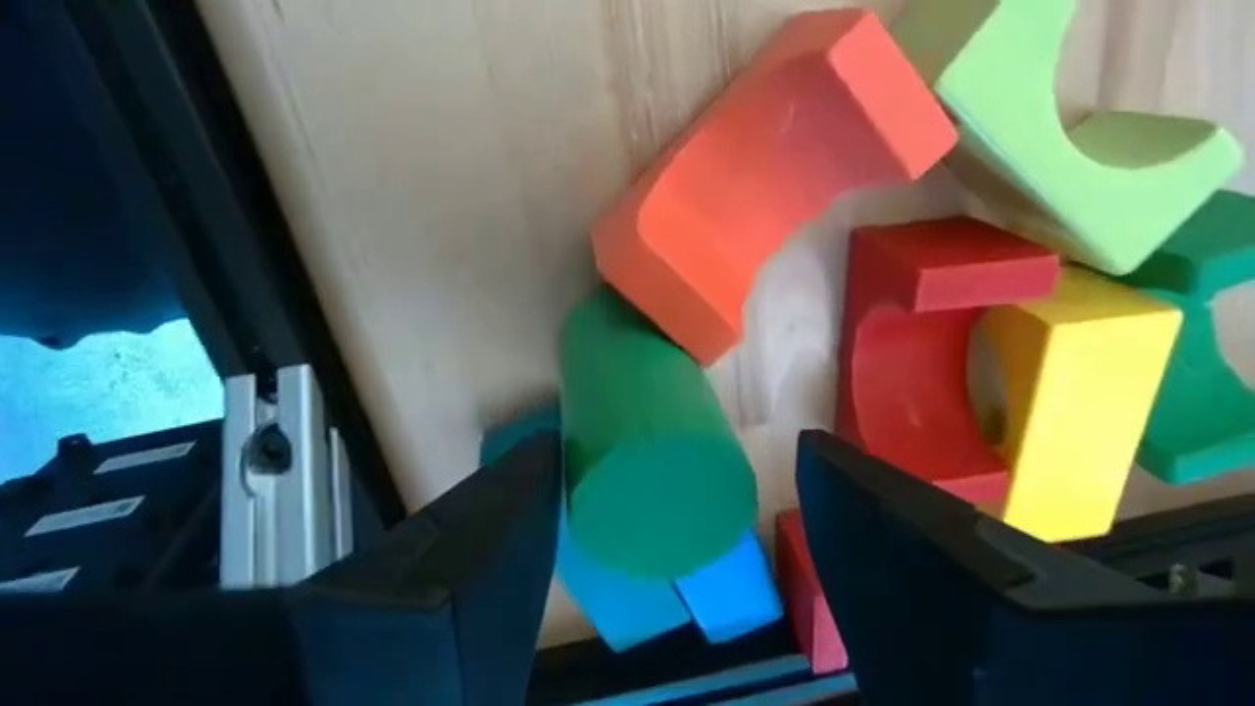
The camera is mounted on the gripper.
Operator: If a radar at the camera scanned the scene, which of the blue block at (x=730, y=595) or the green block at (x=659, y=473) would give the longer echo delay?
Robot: The blue block.
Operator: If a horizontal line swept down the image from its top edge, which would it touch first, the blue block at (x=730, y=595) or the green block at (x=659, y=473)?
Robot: The green block.
